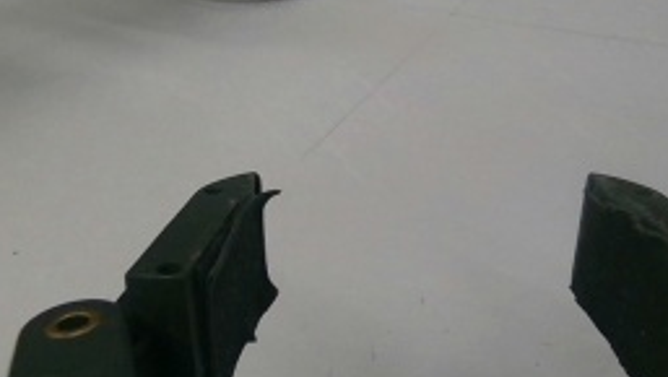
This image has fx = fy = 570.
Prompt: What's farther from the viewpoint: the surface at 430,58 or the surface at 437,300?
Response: the surface at 430,58

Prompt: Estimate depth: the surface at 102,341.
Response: 6.4 centimeters

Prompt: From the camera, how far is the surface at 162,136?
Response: 25.9 centimeters

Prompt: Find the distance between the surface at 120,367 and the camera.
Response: 6.0 centimeters

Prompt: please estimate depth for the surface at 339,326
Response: 16.8 centimeters

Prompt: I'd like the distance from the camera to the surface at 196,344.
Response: 7.1 centimeters

